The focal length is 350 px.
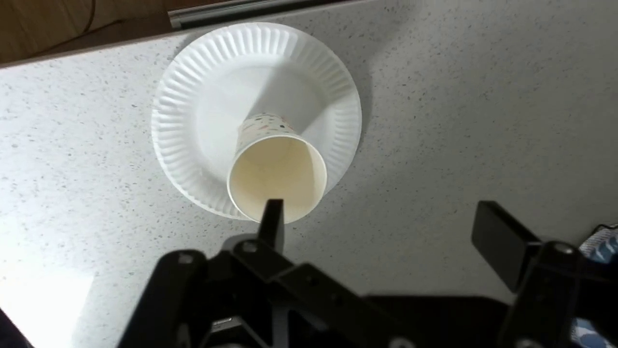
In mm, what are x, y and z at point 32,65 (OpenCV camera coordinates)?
(-251, -99, 318)

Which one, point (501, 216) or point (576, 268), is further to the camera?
point (501, 216)

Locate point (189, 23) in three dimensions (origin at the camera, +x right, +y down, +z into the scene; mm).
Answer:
(-131, -163, 382)

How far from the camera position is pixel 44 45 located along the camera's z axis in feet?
3.492

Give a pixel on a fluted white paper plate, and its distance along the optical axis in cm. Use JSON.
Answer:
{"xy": [217, 101], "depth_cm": 37.1}

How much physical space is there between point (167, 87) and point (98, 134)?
0.090 meters

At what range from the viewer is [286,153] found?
39.5 centimetres

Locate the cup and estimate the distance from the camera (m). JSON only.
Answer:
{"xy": [274, 168], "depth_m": 0.394}

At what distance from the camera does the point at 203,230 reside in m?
0.440

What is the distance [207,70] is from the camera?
1.147 feet

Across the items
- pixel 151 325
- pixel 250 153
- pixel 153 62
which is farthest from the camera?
pixel 250 153

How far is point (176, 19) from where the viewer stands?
38.2 cm

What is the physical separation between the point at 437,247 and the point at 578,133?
26.3 cm

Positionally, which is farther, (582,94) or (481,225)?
(582,94)

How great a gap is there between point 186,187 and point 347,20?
0.249m

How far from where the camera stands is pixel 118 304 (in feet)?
1.505

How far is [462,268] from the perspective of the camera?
59.7 centimetres

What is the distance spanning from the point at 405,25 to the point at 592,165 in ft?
1.342

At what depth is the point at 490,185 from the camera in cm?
52.4
